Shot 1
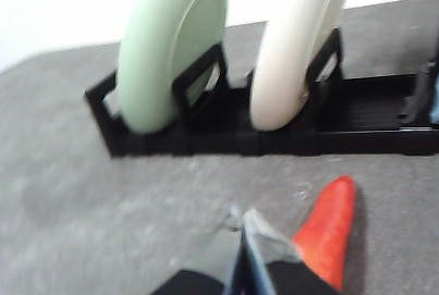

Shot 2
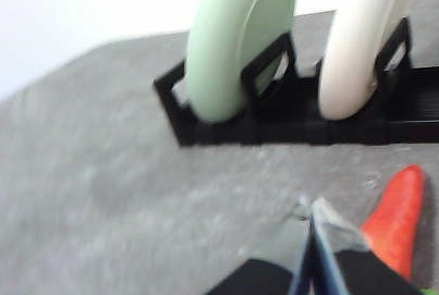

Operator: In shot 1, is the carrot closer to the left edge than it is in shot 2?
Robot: yes
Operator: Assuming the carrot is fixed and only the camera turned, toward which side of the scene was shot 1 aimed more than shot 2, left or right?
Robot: right
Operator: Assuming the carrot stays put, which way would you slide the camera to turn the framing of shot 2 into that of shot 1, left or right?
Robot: right
